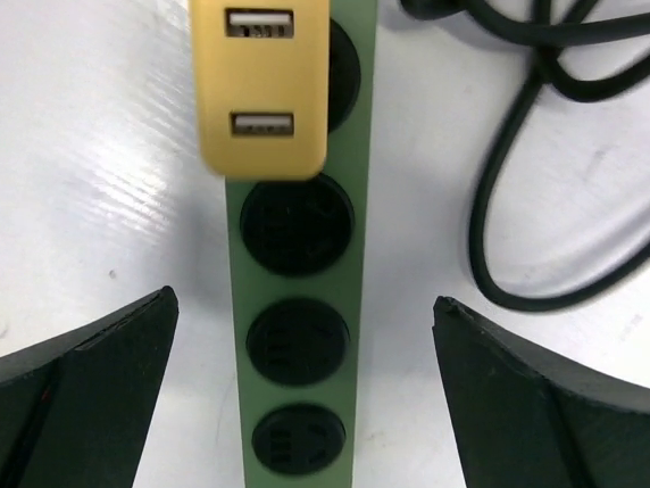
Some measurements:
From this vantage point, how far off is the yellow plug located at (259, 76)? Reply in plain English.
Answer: The distance from the camera to the yellow plug located at (259, 76) is 84 millimeters.
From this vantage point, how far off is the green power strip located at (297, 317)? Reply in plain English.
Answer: The distance from the camera to the green power strip located at (297, 317) is 153 millimeters.
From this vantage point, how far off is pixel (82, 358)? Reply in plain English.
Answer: The distance from the camera to pixel (82, 358) is 91 millimeters.
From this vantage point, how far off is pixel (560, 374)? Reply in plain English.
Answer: The distance from the camera to pixel (560, 374) is 83 millimeters.
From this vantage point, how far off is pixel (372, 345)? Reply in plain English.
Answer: The distance from the camera to pixel (372, 345) is 197 millimeters.
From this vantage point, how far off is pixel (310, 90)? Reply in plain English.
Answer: The distance from the camera to pixel (310, 90) is 86 millimeters.
